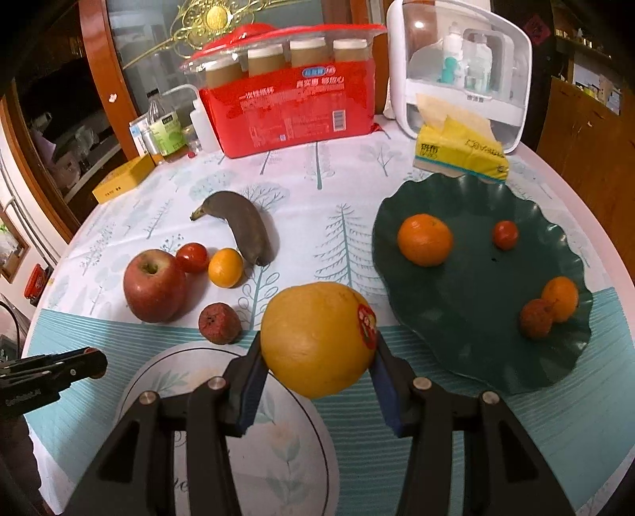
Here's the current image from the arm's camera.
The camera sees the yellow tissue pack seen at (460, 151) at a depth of two hundred forty-one millimetres.
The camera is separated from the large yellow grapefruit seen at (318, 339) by eighty-five millimetres.
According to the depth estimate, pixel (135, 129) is four hundred twenty-five millimetres from the camera.
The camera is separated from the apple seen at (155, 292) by one hundred sixty-two millimetres.
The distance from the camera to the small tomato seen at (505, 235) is one hundred seventy-three millimetres.
